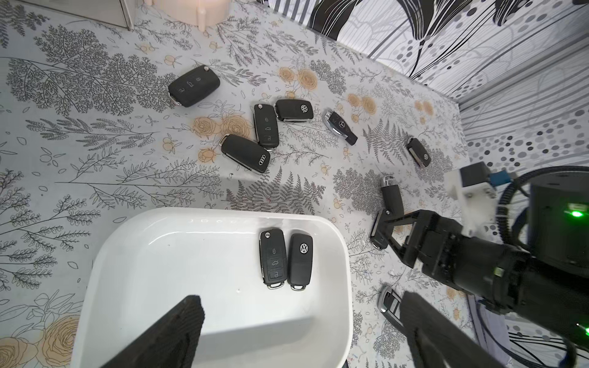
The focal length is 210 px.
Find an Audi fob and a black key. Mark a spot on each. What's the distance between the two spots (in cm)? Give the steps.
Audi fob: pixel (242, 150), depth ≈ 28.3 cm
Black key: pixel (264, 114), depth ≈ 31.3 cm
Gap in the image plane ≈ 6.1 cm
Depth gap = 31.3 − 28.3 = 3.0 cm
Straight-line distance = √(gap in the image plane² + depth gap²) = √(6.1² + 3.0²) = 6.8 cm
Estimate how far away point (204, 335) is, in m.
0.230
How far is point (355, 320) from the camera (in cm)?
31.8
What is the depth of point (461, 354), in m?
0.055
